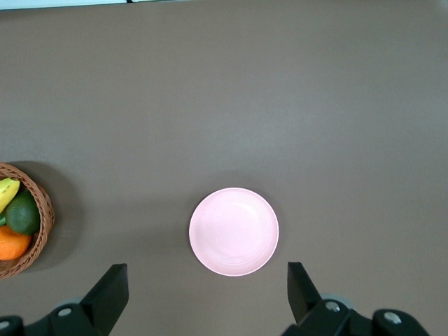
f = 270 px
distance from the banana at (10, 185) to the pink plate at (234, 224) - 0.456 m
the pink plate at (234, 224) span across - 0.196 m
